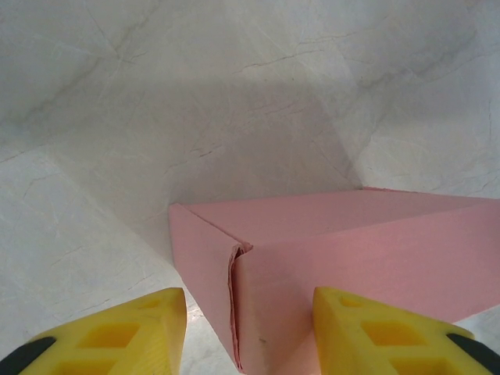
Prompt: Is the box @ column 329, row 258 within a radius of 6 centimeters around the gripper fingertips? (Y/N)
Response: Y.

